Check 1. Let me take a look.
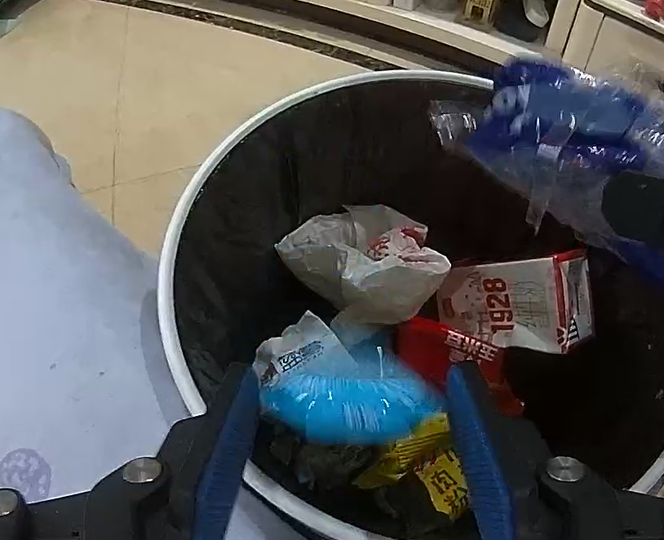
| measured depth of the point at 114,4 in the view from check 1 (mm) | 1272 |
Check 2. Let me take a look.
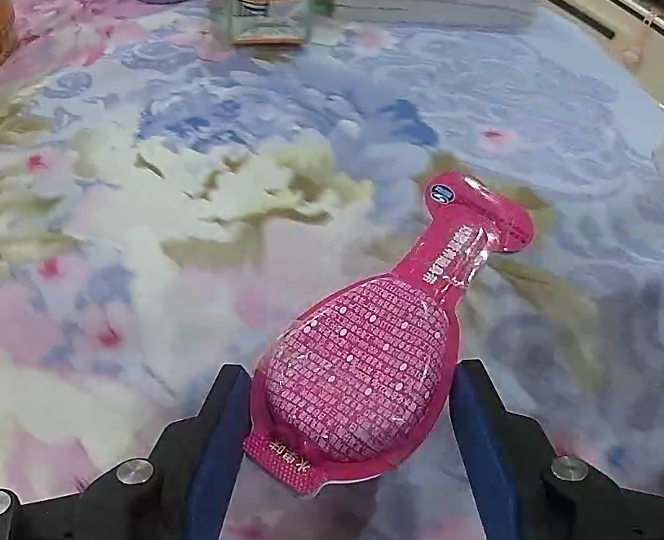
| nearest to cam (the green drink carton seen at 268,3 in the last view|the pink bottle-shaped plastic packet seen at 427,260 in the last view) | pink bottle-shaped plastic packet |
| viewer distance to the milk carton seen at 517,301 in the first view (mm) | 224 |
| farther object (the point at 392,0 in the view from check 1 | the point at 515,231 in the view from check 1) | point at 392,0 in the view from check 1 |
